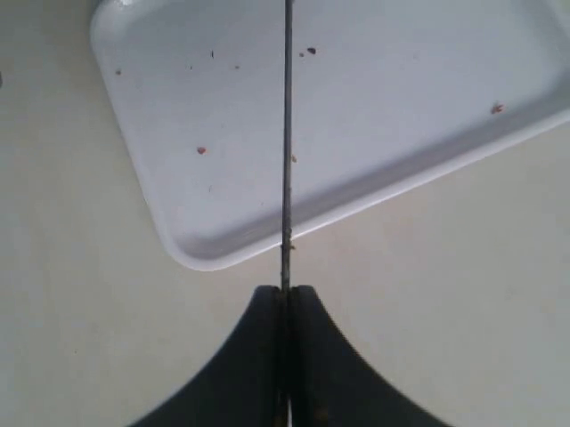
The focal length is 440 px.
<question>What is the range offset of pixel 131,113 behind pixel 503,289, in inches? Return JSON.</question>
<answer>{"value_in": 1.8}</answer>
<question>Who is nearer to the camera, pixel 435,230 or pixel 177,32? Return JSON.</question>
<answer>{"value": "pixel 435,230"}</answer>
<question>Is it the case that pixel 348,187 lies farther from the camera than pixel 305,295? Return JSON.</question>
<answer>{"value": true}</answer>
<question>Using depth, how far is pixel 435,230 from pixel 42,113, in inches? Return JSON.</question>
<answer>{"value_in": 10.0}</answer>
<question>Is the separation between pixel 42,113 and the camera under 20 inches? Return JSON.</question>
<answer>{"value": true}</answer>
<question>How far is pixel 348,187 to pixel 503,289, in inches? Return JSON.</question>
<answer>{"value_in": 3.8}</answer>
